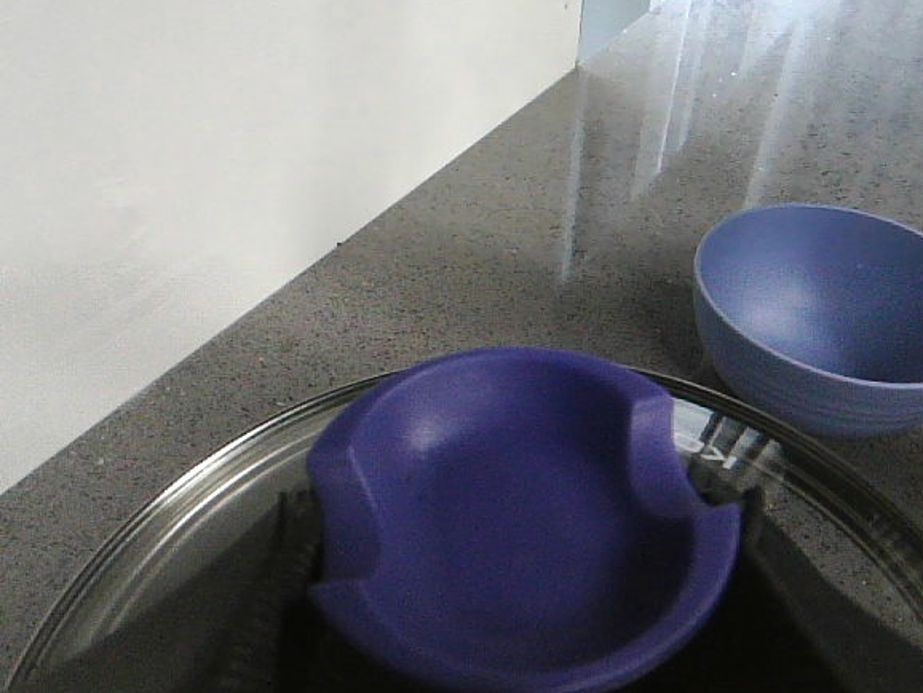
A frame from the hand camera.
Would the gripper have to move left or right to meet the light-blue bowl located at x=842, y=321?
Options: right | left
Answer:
right
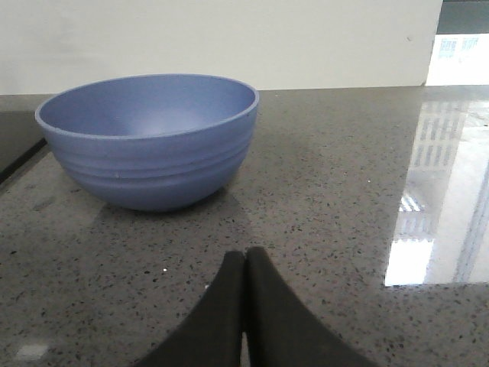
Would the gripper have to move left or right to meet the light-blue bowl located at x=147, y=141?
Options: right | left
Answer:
left
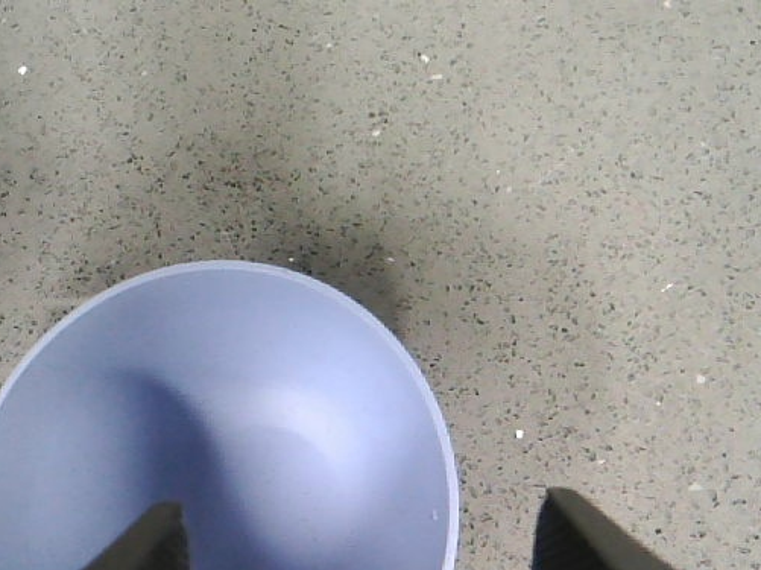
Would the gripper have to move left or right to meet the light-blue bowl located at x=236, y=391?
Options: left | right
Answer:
left
